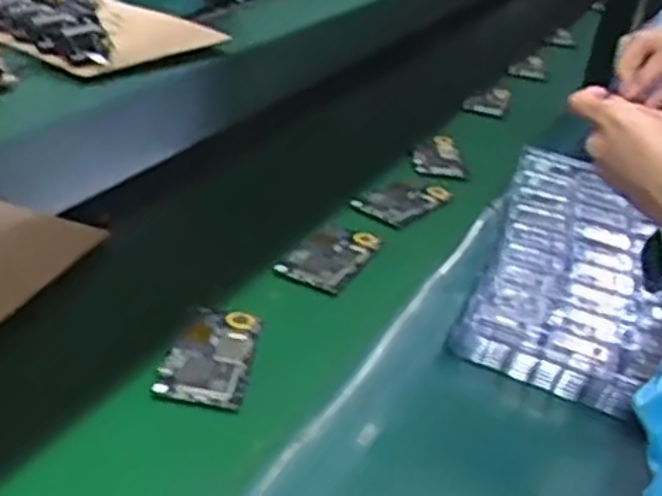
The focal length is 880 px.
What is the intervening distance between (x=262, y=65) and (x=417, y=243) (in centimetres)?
62.5

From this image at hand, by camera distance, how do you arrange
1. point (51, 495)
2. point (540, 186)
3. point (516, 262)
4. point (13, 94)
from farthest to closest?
1. point (13, 94)
2. point (540, 186)
3. point (516, 262)
4. point (51, 495)

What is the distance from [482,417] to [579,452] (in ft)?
0.25

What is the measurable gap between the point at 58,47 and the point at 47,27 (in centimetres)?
7.2

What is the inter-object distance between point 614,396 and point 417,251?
0.27 m

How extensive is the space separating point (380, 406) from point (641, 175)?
0.26 metres

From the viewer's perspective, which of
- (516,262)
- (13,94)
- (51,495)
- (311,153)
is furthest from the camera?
(311,153)

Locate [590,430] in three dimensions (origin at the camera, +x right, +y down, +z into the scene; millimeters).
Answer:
(204, 143, 701)

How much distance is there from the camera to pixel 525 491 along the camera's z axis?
65.7 centimetres

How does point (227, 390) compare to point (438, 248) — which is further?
point (438, 248)

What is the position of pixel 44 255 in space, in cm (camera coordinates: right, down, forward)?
(-24.2, 0.7, 74.2)

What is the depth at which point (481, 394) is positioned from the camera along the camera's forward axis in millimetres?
722

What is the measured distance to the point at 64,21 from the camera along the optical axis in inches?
48.54

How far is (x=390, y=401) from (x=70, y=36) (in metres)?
0.79

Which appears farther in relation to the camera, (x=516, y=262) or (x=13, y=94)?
(x=13, y=94)

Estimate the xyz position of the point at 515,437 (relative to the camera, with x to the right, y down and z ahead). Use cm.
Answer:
(14.4, 14.8, 69.7)

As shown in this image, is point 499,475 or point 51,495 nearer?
point 51,495

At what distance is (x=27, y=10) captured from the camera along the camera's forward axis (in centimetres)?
125.8

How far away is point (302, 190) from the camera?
116.5 cm

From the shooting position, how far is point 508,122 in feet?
4.21

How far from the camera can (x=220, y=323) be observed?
0.73 metres

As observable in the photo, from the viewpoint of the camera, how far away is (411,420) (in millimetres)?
680

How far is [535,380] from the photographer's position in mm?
724
